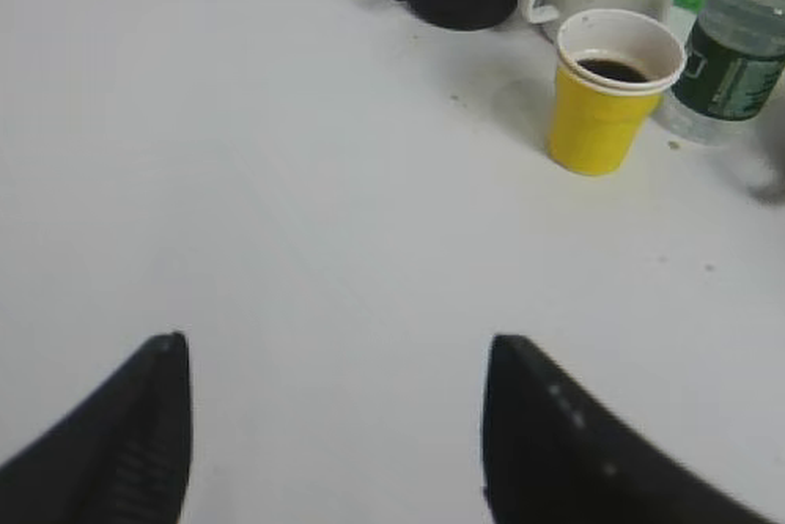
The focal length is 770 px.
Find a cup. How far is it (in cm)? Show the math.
Position in the image: (611, 90)
Opposite edges: (610, 171), (621, 10)
Apparent size = sqrt((621 - 610)^2 + (171 - 10)^2) = 161 px
Actual size ≈ 10.0 cm
Distance from the camera = focal length * actual size / apparent size = 770 * 10.0 / 161 = 47.8 cm
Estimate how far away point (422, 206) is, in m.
0.476
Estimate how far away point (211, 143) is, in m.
0.511
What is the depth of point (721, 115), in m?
0.499
